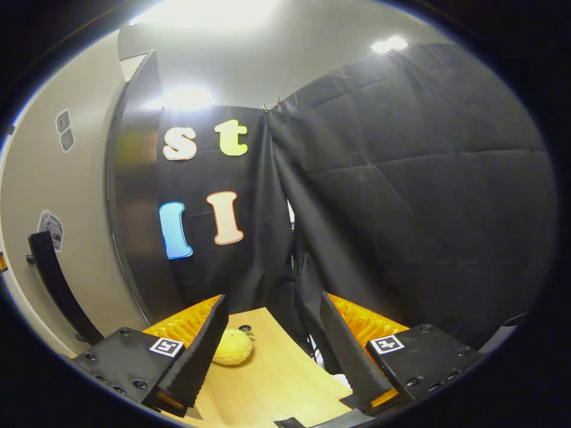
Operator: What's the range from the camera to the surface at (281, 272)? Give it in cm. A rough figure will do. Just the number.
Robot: 95
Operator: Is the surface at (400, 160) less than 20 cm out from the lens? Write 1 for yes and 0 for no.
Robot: 0
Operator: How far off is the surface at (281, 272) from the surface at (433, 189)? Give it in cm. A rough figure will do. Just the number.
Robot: 82
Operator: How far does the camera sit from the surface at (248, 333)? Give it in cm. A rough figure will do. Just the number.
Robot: 57
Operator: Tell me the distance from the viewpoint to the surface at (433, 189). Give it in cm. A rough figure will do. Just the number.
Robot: 39
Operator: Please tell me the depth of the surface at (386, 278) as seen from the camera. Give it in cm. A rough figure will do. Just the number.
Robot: 51
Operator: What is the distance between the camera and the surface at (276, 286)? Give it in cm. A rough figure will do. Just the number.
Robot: 96
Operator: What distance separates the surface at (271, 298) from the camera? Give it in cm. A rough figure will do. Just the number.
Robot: 97
